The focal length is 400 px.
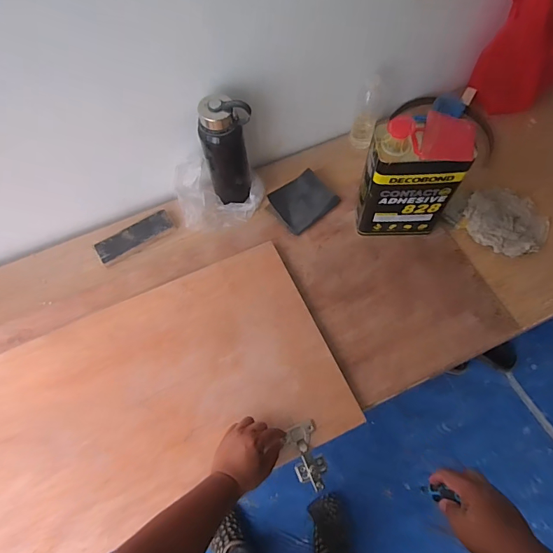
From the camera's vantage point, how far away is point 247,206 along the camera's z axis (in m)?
0.900

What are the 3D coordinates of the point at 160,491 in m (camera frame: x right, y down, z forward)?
(-0.197, 0.364, 0.683)

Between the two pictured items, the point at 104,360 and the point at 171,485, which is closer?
the point at 171,485

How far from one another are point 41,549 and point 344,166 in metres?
0.968

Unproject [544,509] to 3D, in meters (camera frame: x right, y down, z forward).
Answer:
(0.784, 0.679, 1.175)

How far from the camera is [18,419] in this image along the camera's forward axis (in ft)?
2.442

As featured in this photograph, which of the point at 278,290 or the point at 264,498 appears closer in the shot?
the point at 278,290

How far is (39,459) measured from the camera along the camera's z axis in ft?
2.352

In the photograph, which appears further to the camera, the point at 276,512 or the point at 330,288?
the point at 276,512

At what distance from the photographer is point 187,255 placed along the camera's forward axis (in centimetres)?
88.2

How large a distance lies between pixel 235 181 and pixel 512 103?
719 millimetres

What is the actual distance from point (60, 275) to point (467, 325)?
2.878ft

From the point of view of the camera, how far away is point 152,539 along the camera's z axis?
0.442 m

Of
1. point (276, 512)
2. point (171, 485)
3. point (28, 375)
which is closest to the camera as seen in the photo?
point (171, 485)

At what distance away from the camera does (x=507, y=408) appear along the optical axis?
1302mm

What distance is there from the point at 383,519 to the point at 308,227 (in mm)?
941

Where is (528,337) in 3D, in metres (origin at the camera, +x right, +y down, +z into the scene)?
(0.860, 0.209, 1.373)

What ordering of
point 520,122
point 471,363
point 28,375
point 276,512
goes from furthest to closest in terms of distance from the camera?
point 471,363 → point 276,512 → point 520,122 → point 28,375

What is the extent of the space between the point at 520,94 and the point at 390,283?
575 mm

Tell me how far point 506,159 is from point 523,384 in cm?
76.8

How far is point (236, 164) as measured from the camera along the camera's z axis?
0.828 meters

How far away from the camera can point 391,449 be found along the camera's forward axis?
126.6 cm

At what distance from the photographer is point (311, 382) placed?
2.416 feet
